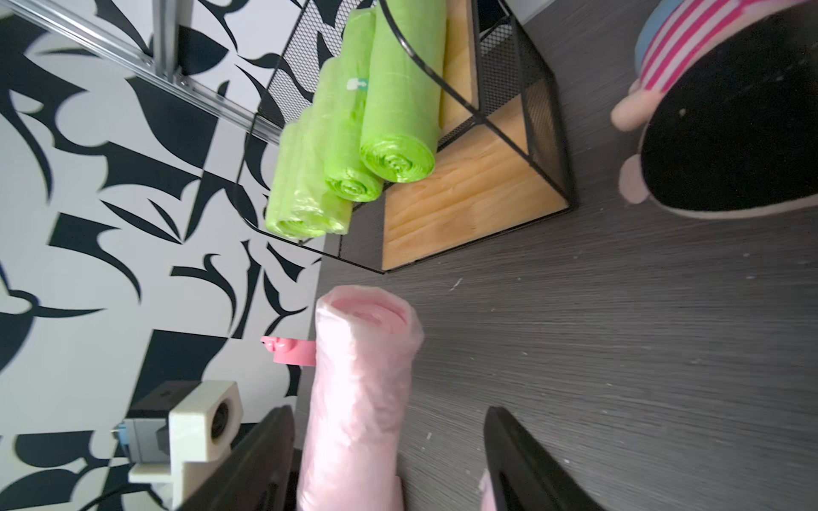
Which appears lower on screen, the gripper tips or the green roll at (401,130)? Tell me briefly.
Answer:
The gripper tips are lower in the shot.
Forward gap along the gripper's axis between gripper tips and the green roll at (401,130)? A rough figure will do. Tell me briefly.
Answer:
Roughly 12 cm ahead of the tips.
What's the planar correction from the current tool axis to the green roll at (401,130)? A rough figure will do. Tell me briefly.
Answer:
Translate 0 cm right and 8 cm up.
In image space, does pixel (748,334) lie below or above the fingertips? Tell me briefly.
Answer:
In the camera image, pixel (748,334) is above the fingertips.
